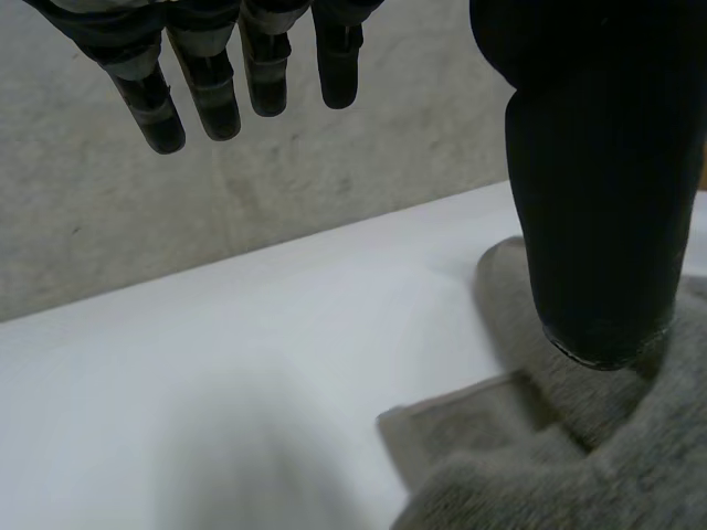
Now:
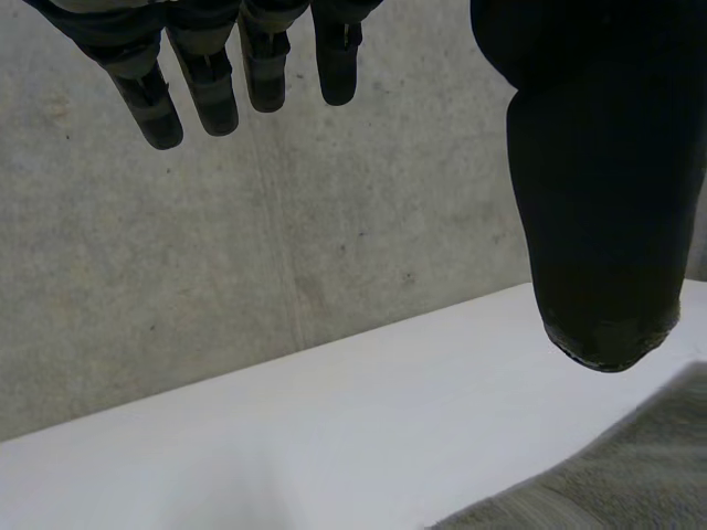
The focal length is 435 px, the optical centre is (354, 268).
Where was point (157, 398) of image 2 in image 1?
[87, 301]
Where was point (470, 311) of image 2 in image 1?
[405, 217]
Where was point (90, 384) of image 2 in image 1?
[12, 288]
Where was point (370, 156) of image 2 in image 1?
[301, 52]
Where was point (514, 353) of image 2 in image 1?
[439, 247]
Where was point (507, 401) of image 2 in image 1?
[423, 282]
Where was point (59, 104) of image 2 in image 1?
out of view
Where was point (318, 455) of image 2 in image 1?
[238, 333]
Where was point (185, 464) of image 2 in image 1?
[108, 349]
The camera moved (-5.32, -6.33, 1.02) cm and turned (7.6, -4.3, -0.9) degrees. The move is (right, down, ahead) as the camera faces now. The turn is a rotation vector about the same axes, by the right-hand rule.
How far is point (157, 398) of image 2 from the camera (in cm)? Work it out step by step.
Match in image 1: (87, 301)
Lens distortion: small
Without the rotation = (87, 301) rotated by (-7.6, 4.3, 0.9) degrees = (125, 353)
Shift in y = 353 - 398 = -45 px
Pixels from centre = 353 - 268 = 85 px
Depth = (focal length * move down - pixels from centre * move ahead) / shift = (435 * (-6.33) - 85 * 1.02) / (-45) = (-2753.55 - 86.7) / (-45) = -2840.25 / (-45) = 63.1 cm
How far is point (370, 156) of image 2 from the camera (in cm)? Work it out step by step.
Match in image 1: (301, 52)
Lens distortion: small
Without the rotation = (301, 52) rotated by (-7.6, 4.3, 0.9) degrees = (339, 120)
Shift in y = 120 - 156 = -36 px
Pixels from centre = 120 - 268 = -148 px
Depth = (focal length * move down - pixels from centre * move ahead) / shift = (435 * (-6.33) - (-148) * 1.02) / (-36) = (-2753.55 - (-150.96)) / (-36) = -2602.59 / (-36) = 72.3 cm
